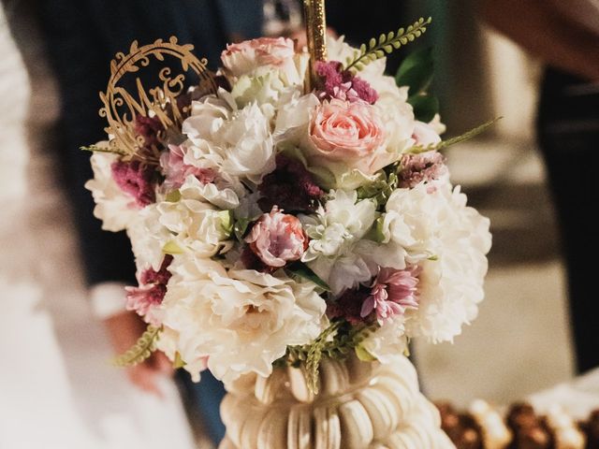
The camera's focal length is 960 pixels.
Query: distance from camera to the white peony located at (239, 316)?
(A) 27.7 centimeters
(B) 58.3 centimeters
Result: B
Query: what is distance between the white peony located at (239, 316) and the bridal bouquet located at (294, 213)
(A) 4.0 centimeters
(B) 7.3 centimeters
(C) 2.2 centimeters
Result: B
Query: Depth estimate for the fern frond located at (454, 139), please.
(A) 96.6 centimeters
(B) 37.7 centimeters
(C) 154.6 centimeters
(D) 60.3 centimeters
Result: D
